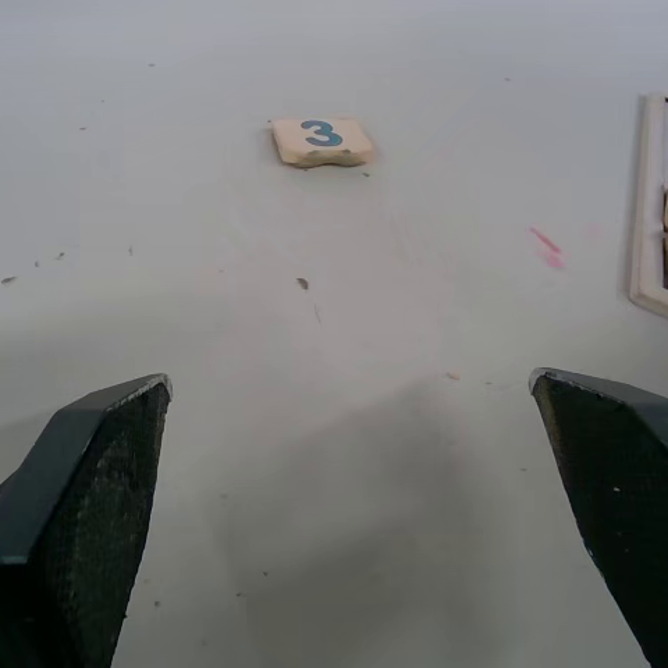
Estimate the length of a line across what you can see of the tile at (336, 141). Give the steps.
Real span ≈ 3.6 cm
Edges: (276, 143), (370, 140)
Apparent span = √((370 − 276)² + (143 − 140)²) = 94 px
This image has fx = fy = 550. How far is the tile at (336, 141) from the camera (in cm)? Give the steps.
Distance from the camera = focal length × real span ÷ apparent span = 550 × 3.6 ÷ 94 = 21.1 cm
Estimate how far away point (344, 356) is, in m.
0.145
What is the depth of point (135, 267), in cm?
15.5
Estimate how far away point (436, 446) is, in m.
0.131
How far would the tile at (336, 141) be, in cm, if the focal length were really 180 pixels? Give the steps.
Distance from the camera = focal length × real span ÷ apparent span = 180 × 3.6 ÷ 94 = 6.9 cm
